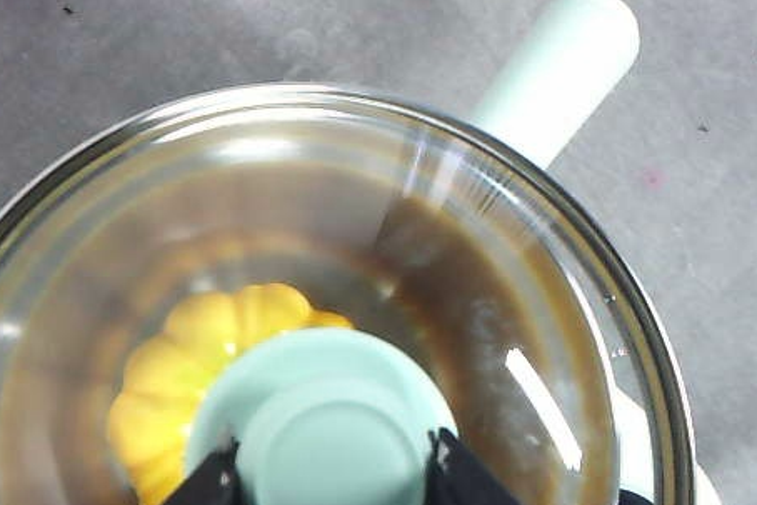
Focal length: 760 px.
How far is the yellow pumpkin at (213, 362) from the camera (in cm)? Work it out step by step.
Actual size ≈ 5.8 cm
Edges: (115, 453), (293, 288)
Apparent size = √((293 − 115)² + (453 − 288)²) = 243 px
Depth = focal length × actual size ÷ apparent size = 760 × 5.8 ÷ 243 = 18.1 cm
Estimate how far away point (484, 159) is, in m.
0.169
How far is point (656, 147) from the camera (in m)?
0.358
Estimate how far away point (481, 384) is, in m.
0.177
